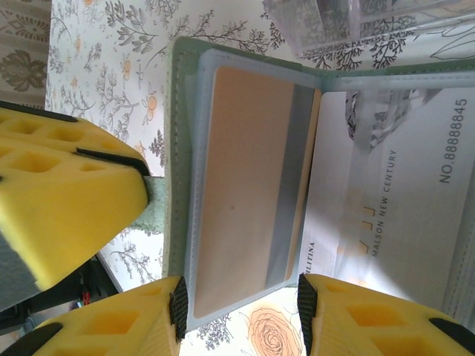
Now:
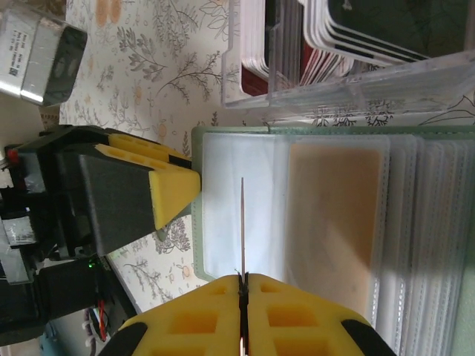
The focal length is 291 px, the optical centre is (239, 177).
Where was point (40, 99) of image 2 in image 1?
moved
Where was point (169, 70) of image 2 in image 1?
[160, 39]
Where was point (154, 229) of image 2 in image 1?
moved
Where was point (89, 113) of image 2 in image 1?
[75, 96]
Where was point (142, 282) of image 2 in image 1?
[130, 269]
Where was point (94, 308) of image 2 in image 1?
[78, 302]
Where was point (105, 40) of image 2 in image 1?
[92, 18]
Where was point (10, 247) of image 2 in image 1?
out of view
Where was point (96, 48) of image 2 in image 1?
[84, 27]
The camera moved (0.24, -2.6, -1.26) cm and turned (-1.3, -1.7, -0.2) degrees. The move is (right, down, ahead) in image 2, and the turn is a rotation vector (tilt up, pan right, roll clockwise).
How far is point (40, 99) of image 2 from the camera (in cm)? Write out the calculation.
Same point in image 1: it moved, so can't triangulate
Estimated depth ≈ 14.0 cm
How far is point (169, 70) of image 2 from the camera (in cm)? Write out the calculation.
Same point in image 1: (160, 39)
Lens distortion: small
With the camera's turn undone = (160, 39) rotated by (1.3, 1.7, 0.2) degrees = (169, 32)
Parallax in y = 32 - 70 = -38 px
Pixels from centre = 32 - 177 = -145 px
Depth = (focal length × move down - pixels from centre × move ahead) / parallax = (291 × (-2.6) - (-145) × (-1.26)) / (-38) = (-756.6 - 182.7) / (-38) = -939.3 / (-38) = 24.7 cm
